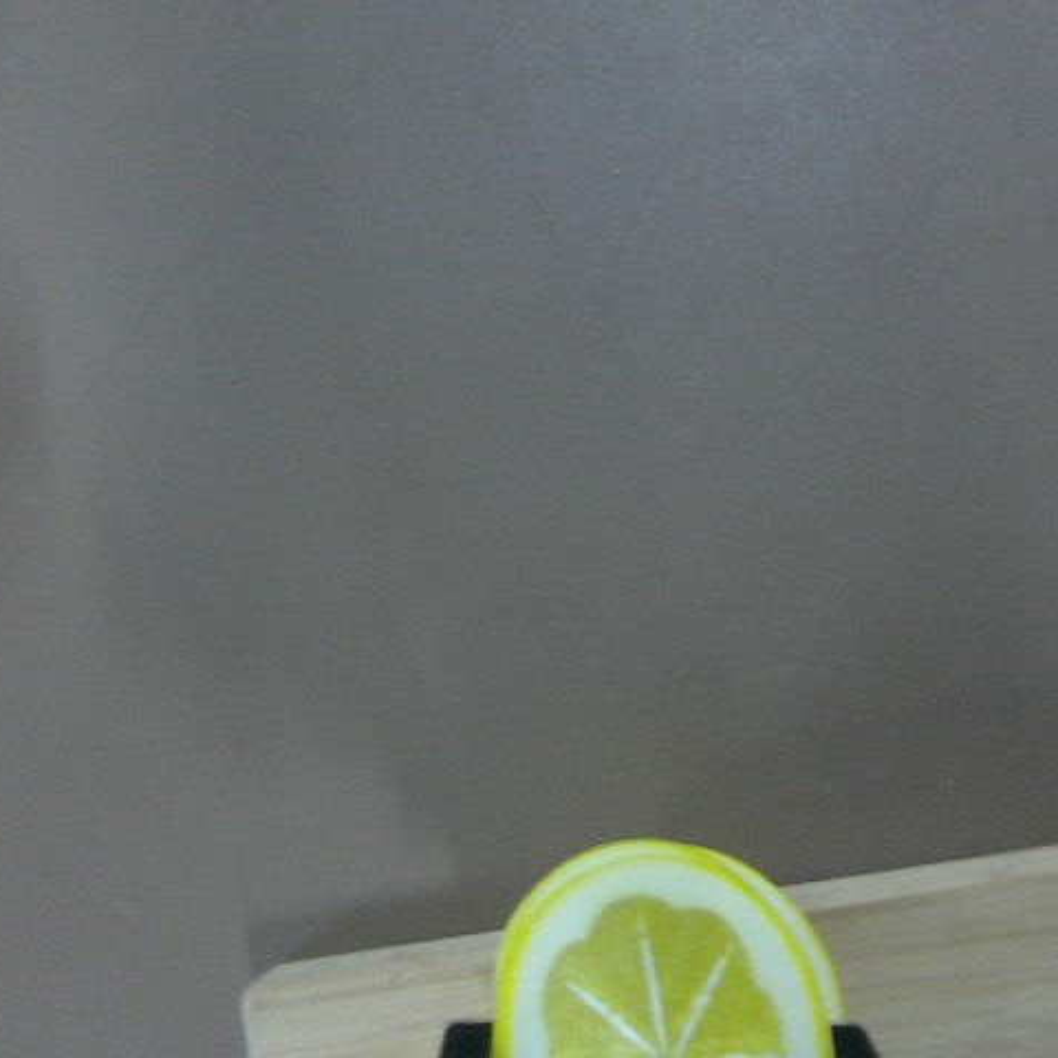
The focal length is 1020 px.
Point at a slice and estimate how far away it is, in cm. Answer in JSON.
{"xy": [651, 948], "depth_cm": 13.6}
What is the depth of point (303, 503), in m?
0.225
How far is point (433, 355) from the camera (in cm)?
22.6
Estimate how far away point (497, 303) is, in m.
0.225
